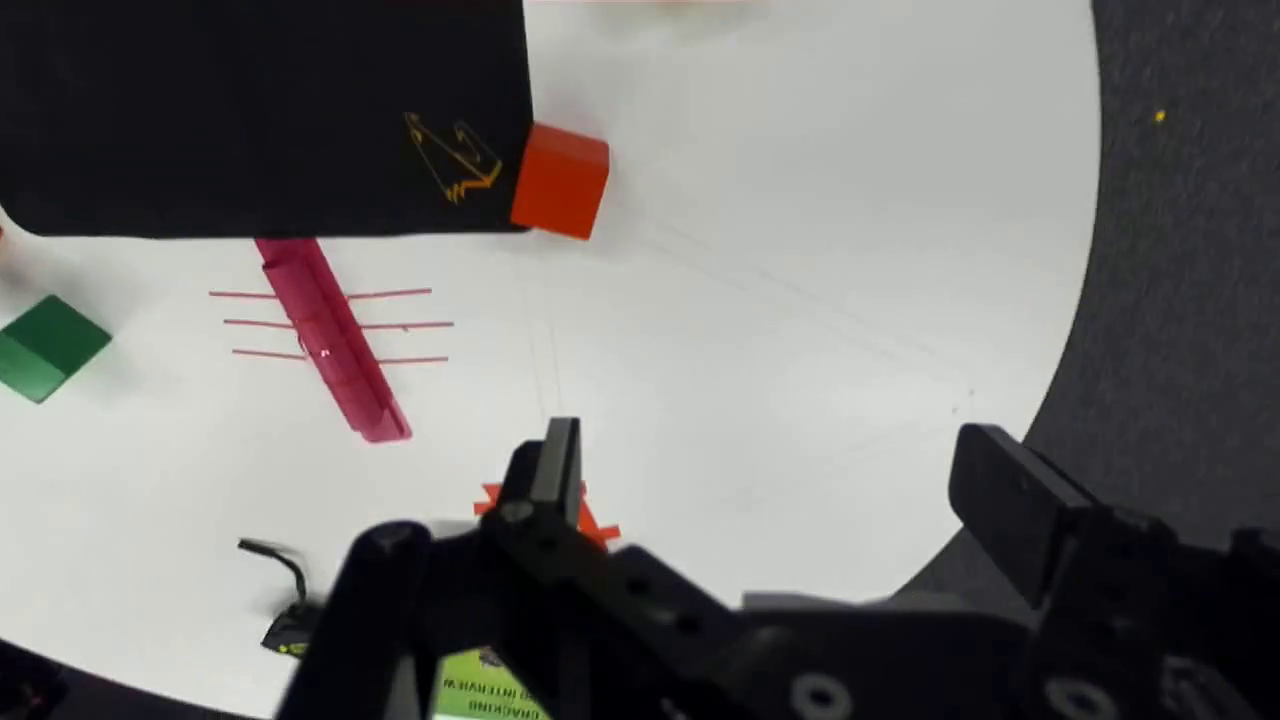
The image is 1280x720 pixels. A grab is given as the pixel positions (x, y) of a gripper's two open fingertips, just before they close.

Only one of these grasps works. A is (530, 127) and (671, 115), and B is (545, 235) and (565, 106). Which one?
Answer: B

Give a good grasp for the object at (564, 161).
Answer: [[506, 162], [618, 191]]

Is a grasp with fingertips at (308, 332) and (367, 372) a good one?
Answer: No

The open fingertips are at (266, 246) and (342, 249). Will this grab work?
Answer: No

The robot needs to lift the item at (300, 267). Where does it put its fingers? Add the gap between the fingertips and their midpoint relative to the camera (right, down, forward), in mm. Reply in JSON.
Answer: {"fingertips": [[285, 331], [362, 320]], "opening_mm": 61, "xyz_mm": [-236, -27, 541]}

